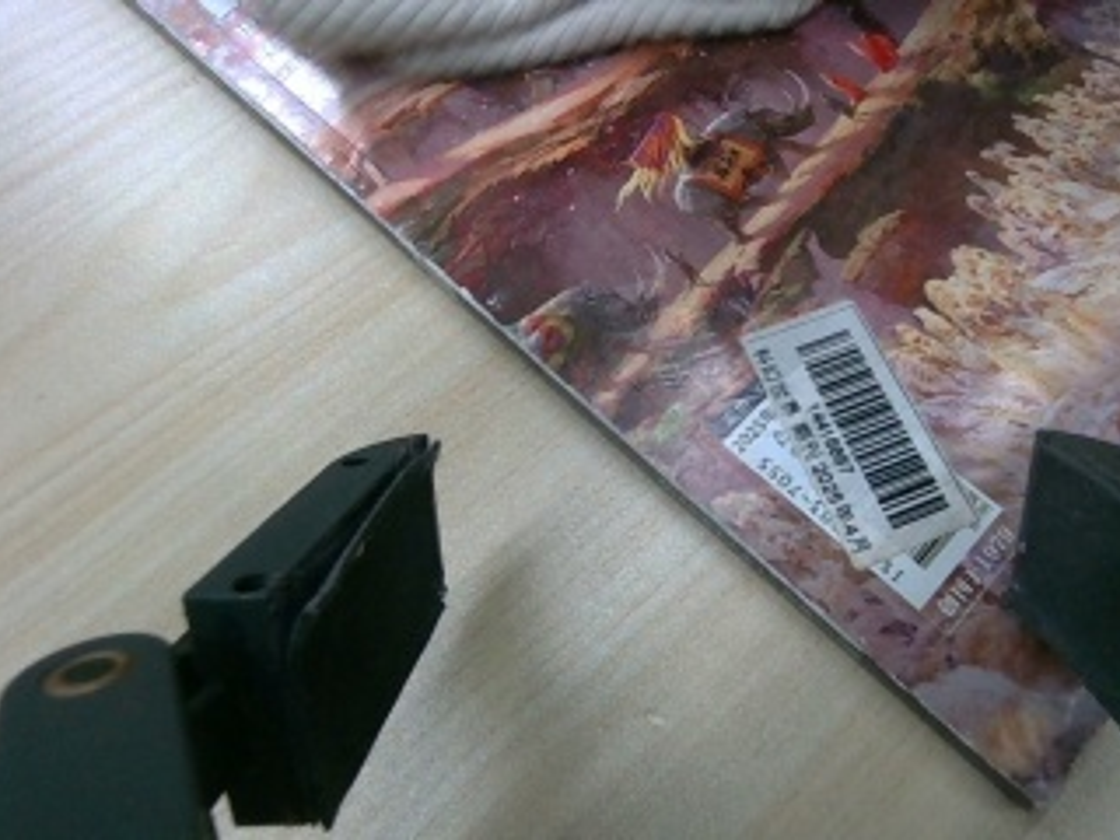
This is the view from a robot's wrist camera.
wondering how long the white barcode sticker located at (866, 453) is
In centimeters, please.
approx. 4 cm
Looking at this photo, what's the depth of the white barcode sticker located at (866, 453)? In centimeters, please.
approx. 11 cm
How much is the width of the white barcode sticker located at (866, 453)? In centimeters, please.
approx. 2 cm
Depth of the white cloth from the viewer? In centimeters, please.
approx. 15 cm
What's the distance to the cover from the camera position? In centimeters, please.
approx. 13 cm
